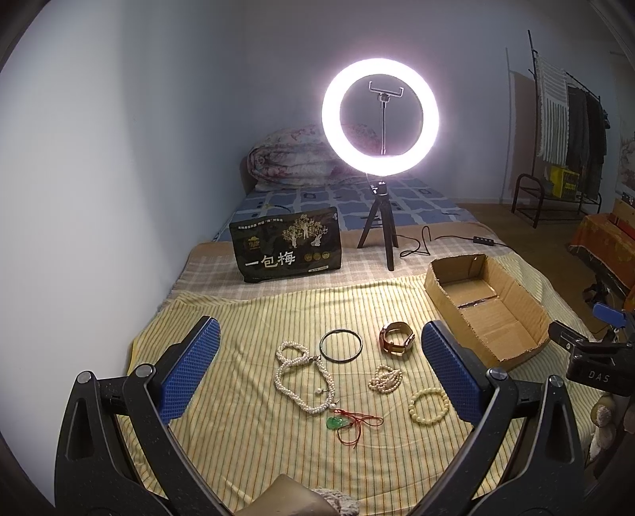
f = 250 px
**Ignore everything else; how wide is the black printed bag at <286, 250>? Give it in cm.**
14.4 cm

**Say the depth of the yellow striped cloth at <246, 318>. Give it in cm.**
44.5 cm

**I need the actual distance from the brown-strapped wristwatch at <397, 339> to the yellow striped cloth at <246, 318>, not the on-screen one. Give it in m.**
0.280 m

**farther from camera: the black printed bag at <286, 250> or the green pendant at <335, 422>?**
the black printed bag

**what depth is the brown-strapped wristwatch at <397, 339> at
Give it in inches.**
14.9 in

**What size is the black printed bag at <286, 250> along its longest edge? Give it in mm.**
242 mm

